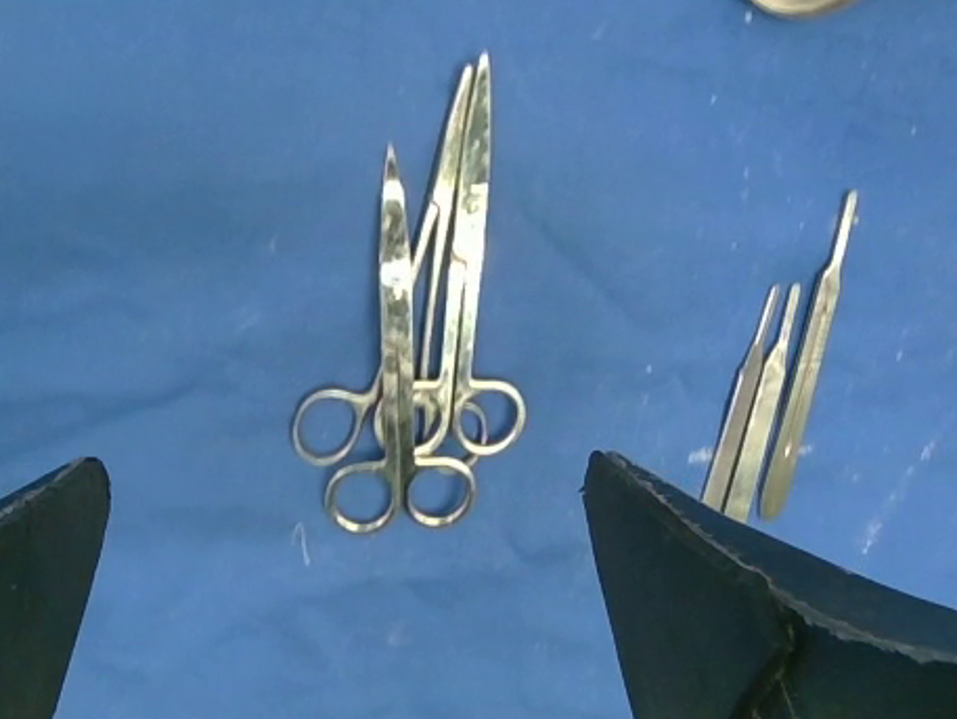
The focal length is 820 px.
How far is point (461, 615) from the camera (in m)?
0.313
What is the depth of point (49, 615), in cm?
11.9
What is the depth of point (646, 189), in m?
0.278
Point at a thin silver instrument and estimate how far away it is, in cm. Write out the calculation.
Pixel: (809, 359)
Edge pixels: (769, 519), (852, 192)
Span in the image = √((852 - 769)² + (519 - 192)²) = 337 px
Actual span ≈ 13.2 cm
Depth = focal length × actual span / span in the image = 820 × 13.2 / 337 = 32.1 cm
